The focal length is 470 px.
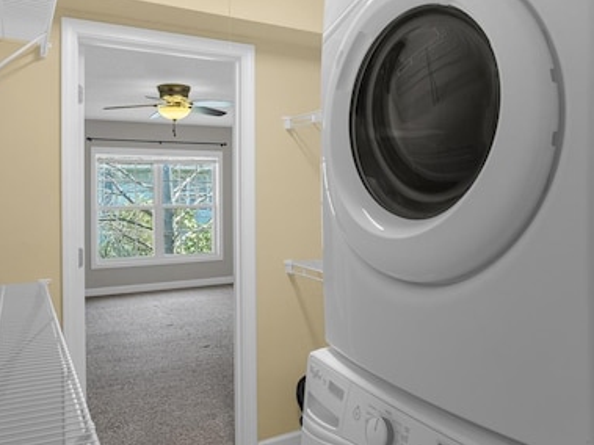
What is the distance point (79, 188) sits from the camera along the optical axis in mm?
2014

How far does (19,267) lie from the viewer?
6.23 ft

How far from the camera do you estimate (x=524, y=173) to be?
680 mm

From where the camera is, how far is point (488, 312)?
0.76 metres

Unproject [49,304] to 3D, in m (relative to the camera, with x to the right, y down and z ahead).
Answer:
(-0.76, 0.25, 1.44)

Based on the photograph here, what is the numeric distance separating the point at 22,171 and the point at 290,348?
1.52 meters

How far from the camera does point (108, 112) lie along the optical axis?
556 cm

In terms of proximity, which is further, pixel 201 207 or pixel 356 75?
pixel 201 207

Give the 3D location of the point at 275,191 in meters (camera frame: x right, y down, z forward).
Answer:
(-0.12, -0.16, 2.42)

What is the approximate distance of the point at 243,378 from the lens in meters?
2.41

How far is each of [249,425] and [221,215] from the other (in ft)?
15.9

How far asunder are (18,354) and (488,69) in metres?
1.15

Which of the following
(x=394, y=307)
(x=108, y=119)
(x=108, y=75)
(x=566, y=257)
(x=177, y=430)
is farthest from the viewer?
(x=108, y=119)

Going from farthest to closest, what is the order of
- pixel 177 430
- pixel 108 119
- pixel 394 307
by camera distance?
1. pixel 108 119
2. pixel 177 430
3. pixel 394 307

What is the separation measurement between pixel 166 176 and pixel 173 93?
3.23m

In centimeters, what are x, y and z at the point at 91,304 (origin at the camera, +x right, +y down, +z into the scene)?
(-251, 99, 574)

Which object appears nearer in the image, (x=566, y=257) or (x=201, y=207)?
(x=566, y=257)

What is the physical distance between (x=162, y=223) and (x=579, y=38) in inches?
257

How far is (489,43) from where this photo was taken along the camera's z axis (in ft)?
2.41

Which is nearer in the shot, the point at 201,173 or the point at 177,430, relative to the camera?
the point at 177,430

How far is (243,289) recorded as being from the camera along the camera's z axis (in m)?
2.38

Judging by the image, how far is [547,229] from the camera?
26.8 inches

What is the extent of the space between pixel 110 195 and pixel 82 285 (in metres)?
4.68
